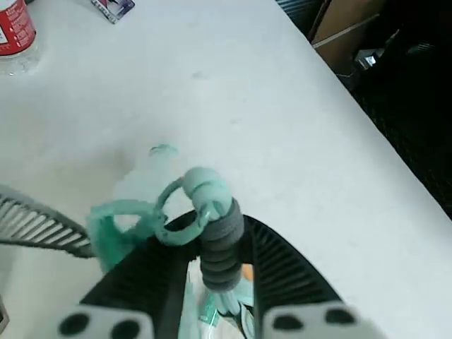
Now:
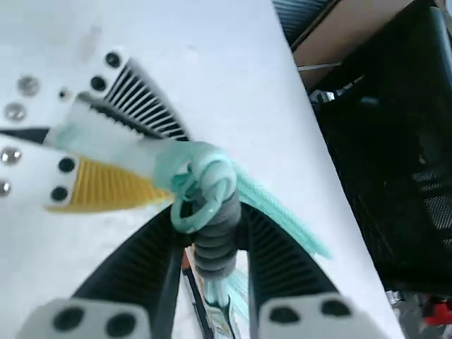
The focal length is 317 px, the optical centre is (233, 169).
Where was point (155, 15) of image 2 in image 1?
[129, 53]
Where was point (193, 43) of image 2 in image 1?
[174, 65]
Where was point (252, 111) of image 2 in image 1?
[254, 109]
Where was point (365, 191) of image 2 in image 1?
[409, 143]
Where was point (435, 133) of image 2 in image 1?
out of view
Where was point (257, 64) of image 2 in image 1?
[246, 59]
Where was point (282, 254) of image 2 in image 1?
on the gripper
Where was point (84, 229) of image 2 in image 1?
hidden
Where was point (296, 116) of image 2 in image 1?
[303, 97]
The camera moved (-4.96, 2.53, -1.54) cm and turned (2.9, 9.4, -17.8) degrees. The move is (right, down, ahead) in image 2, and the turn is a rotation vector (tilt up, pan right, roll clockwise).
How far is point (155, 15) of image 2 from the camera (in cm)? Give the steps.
In image 1: (129, 53)
Lens distortion: small
Without the rotation = (129, 53) rotated by (-2.9, -9.4, 17.8) degrees = (112, 29)
Parallax in x = 112 - 155 = -43 px
Pixels from centre = 112 - 233 = -121 px
Depth = (focal length · move right - pixels from centre · move ahead) / parallax = (317 · (-4.96) - (-121) · (-1.54)) / (-43) = (-1572.32 - 186.34) / (-43) = -1758.66 / (-43) = 40.9 cm
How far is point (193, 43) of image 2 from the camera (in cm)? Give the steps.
In image 1: (174, 65)
Lens distortion: small
Without the rotation = (174, 65) rotated by (-2.9, -9.4, 17.8) degrees = (154, 58)
Parallax in x = 154 - 193 = -39 px
Pixels from centre = 154 - 233 = -79 px
Depth = (focal length · move right - pixels from centre · move ahead) / parallax = (317 · (-4.96) - (-79) · (-1.54)) / (-39) = (-1572.32 - 121.66) / (-39) = -1693.98 / (-39) = 43.4 cm
